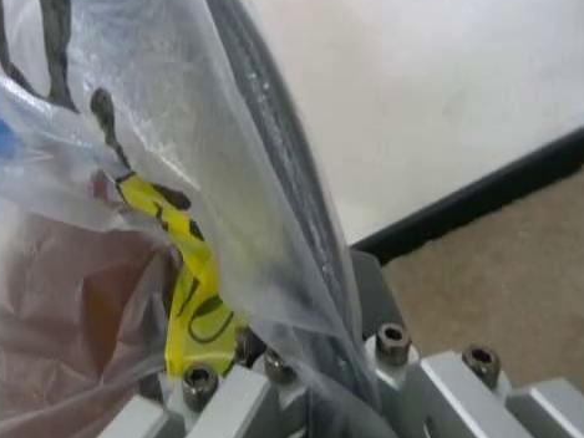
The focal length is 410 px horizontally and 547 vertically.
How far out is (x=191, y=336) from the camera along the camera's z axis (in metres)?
0.12

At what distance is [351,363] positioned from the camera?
91mm

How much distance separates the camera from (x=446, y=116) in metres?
0.50

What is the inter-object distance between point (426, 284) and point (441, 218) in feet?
0.23

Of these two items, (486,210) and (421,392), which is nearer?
(421,392)

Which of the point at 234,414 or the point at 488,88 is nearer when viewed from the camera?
the point at 234,414

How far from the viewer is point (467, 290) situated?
54.0 cm

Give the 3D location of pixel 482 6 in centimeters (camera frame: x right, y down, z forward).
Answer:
(19.9, -16.7, 44.6)

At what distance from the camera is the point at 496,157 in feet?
1.79

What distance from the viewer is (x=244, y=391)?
0.253ft

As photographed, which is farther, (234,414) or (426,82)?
(426,82)

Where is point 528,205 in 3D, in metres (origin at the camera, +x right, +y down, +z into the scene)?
(0.318, -0.013, 0.569)

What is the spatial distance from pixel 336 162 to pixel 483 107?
0.18 meters

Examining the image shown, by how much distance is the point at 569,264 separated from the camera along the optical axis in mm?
509

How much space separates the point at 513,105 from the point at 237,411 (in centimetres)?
53.5

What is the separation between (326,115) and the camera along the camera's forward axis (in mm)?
474

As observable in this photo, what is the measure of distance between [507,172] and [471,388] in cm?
54.4
